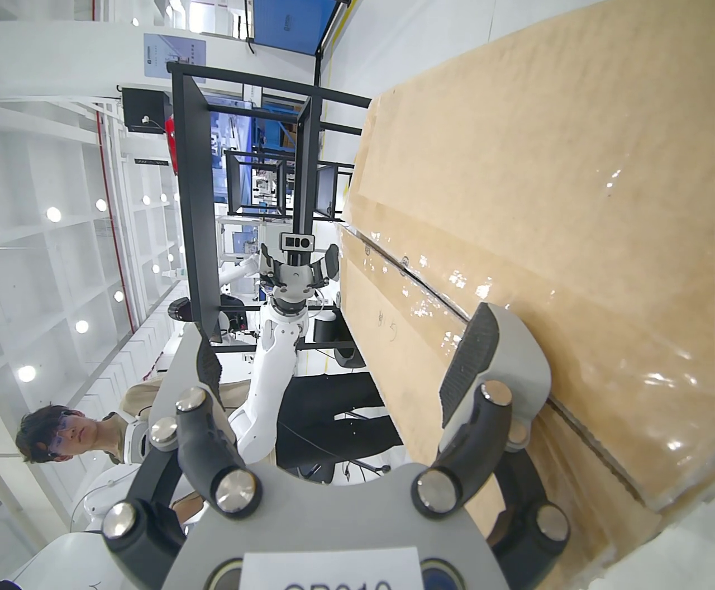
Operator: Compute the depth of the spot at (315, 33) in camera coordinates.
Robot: 3.107 metres
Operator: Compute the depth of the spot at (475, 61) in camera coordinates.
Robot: 0.132 metres
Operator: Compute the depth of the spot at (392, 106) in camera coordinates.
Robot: 0.219 metres
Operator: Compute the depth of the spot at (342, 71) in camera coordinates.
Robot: 2.777 metres
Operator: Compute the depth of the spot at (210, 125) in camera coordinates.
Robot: 0.903 metres
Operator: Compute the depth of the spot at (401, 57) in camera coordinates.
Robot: 1.691 metres
